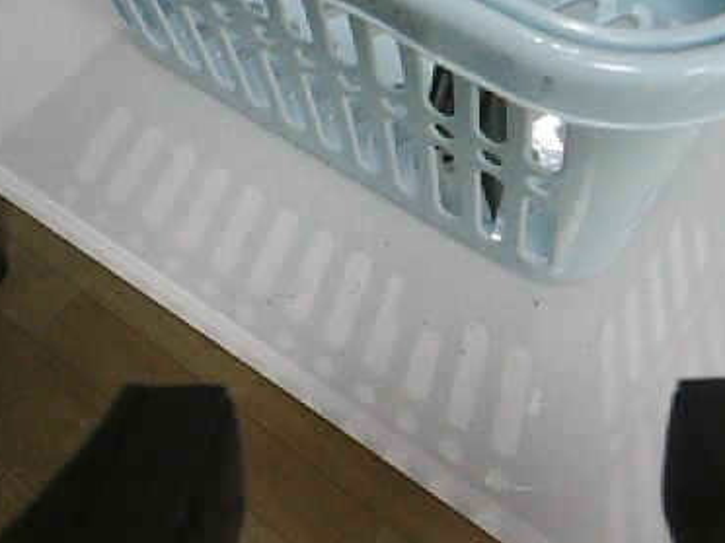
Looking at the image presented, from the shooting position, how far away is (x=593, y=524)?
35.0cm

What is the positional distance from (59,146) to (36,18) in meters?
0.079

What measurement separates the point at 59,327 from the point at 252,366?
36.87 inches

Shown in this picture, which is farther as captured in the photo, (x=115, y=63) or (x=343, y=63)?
(x=115, y=63)

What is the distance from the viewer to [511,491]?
35.8 centimetres

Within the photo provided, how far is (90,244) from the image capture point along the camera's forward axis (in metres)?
0.419

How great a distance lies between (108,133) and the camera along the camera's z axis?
0.441 meters

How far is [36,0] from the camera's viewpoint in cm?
47.9

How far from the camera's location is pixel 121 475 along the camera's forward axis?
9.6 centimetres

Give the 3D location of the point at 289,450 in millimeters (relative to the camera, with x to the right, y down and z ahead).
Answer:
(-85, 209, 1161)

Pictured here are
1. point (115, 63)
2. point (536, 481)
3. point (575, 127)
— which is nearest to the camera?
point (575, 127)

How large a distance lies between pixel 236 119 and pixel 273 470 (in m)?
0.775

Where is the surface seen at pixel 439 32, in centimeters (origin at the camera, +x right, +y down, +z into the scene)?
(1.8, -5.8, 22.7)

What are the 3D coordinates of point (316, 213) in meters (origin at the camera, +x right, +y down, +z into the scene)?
(-0.020, -0.025, 0.414)

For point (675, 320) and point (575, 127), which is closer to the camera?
point (575, 127)

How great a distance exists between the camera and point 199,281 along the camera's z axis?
405 millimetres

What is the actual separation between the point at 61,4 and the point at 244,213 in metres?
0.156

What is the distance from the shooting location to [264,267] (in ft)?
1.328

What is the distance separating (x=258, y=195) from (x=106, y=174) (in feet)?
0.226

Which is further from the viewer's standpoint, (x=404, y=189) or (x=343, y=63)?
(x=404, y=189)

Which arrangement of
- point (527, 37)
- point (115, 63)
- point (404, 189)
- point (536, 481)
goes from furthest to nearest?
point (115, 63), point (404, 189), point (536, 481), point (527, 37)

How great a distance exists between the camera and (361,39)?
11.63 inches

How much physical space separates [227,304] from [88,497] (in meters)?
0.307
